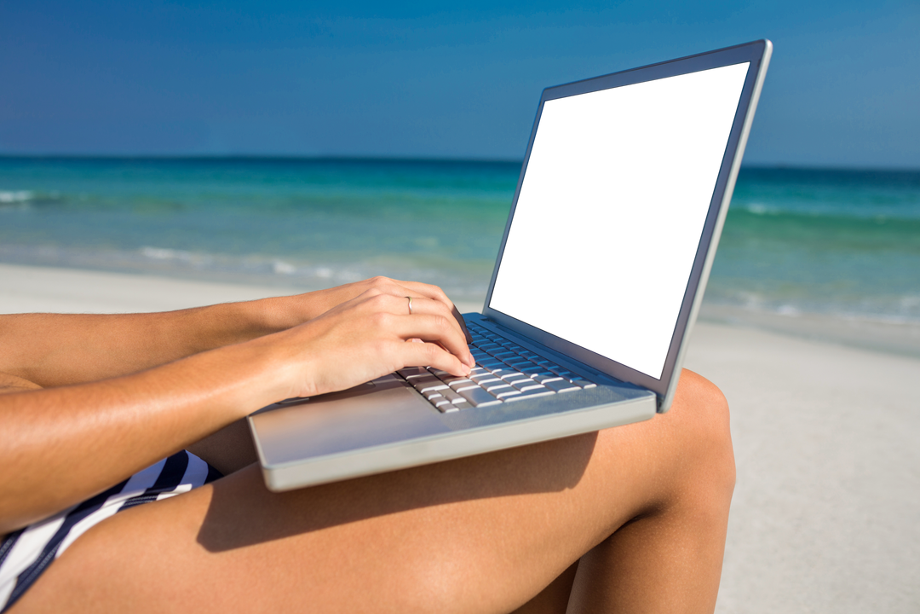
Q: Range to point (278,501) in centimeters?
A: 38.6
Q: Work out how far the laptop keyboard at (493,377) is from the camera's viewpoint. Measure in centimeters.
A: 47.3
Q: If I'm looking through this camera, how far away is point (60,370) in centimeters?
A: 53.7
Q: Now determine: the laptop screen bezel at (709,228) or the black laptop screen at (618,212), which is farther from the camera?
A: black laptop screen
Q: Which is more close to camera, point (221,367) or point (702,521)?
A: point (221,367)
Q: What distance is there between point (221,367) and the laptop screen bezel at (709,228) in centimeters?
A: 28.8
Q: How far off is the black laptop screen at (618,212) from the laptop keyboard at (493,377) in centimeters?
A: 15.2
